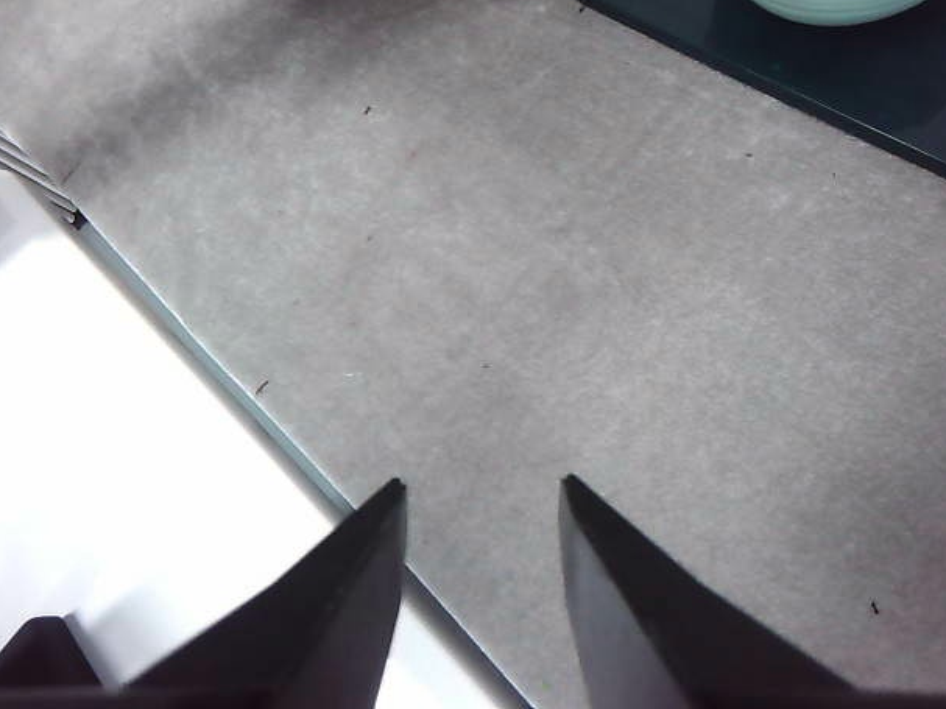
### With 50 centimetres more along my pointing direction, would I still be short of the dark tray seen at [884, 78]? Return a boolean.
false

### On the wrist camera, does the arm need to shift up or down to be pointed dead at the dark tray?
up

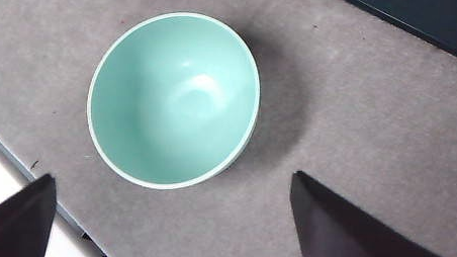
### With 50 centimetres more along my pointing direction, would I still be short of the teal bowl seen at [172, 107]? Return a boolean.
false

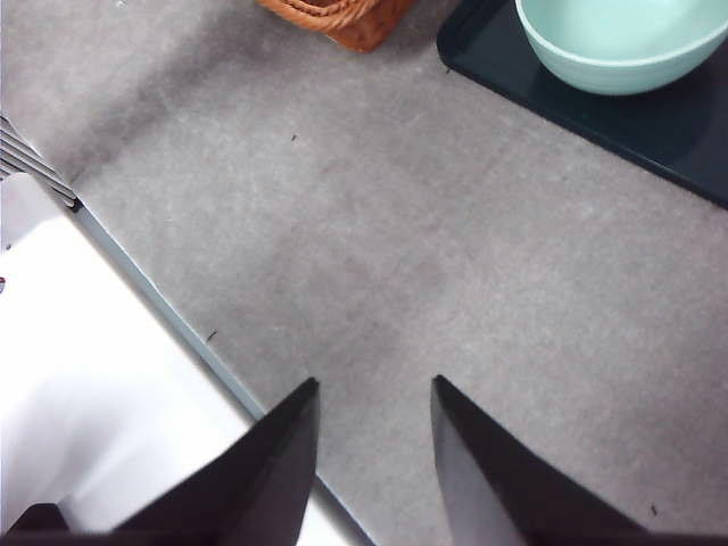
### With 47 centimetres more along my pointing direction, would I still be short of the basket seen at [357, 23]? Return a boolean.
false

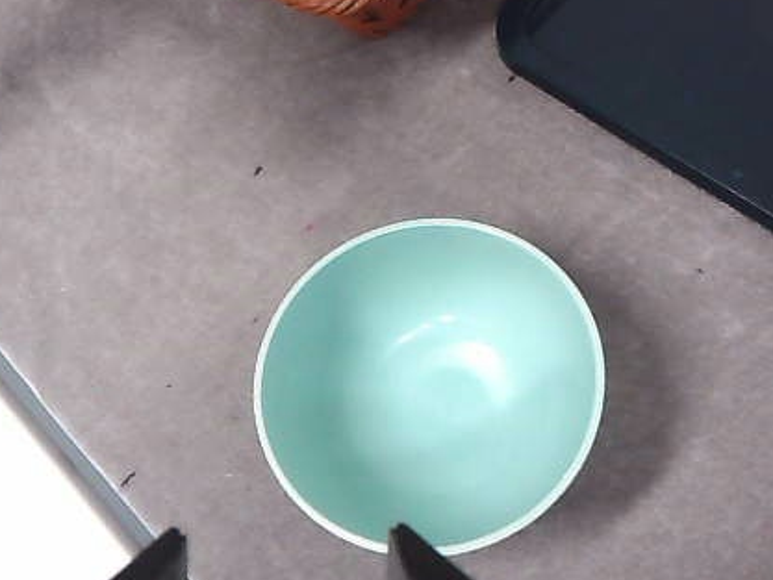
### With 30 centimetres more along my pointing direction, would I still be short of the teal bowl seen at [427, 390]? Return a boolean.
false

